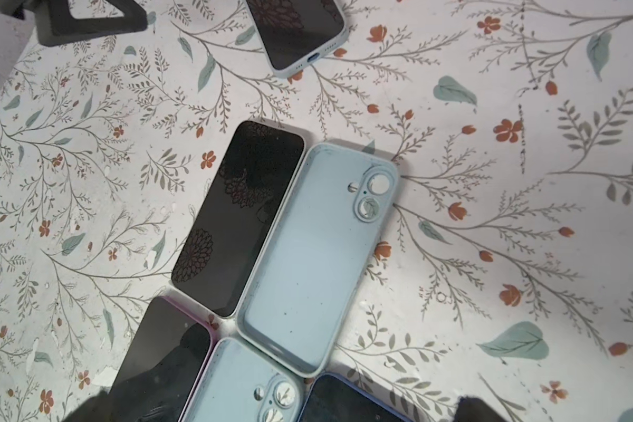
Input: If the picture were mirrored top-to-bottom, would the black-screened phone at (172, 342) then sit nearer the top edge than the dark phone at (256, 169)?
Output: yes
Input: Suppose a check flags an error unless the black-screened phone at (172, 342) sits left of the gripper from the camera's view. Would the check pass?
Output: yes
